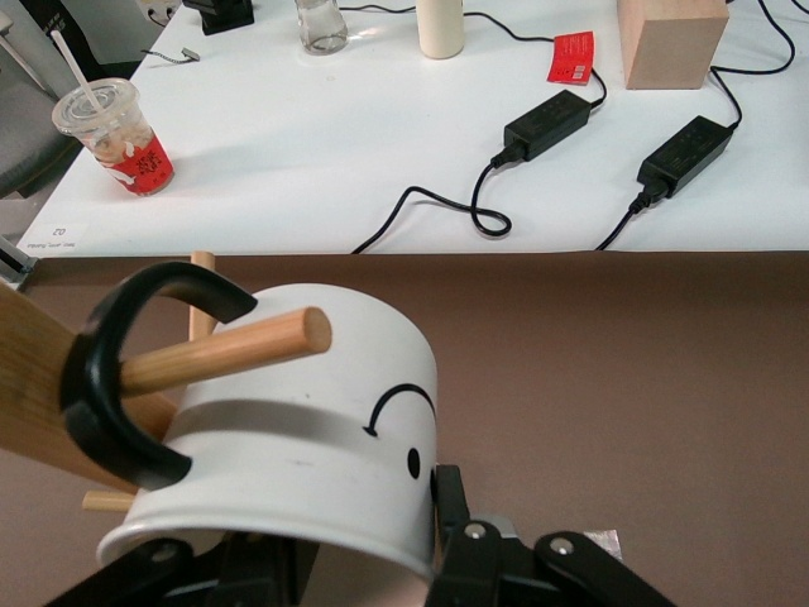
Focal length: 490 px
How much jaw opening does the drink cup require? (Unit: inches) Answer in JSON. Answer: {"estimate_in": 3.4}
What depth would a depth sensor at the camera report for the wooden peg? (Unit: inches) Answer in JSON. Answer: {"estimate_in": 4.2}
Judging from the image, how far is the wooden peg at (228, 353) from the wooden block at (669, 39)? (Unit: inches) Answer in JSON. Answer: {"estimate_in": 27.5}
